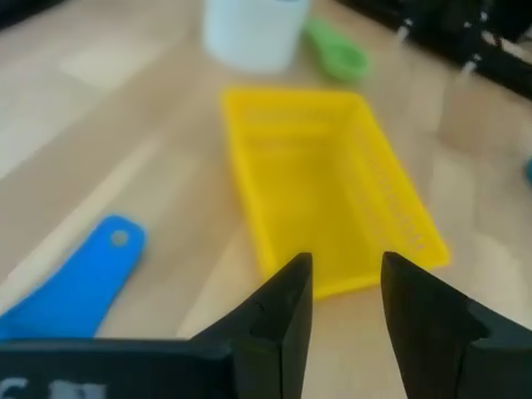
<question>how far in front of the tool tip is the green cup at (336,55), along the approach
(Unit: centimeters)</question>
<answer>33.2 centimeters</answer>
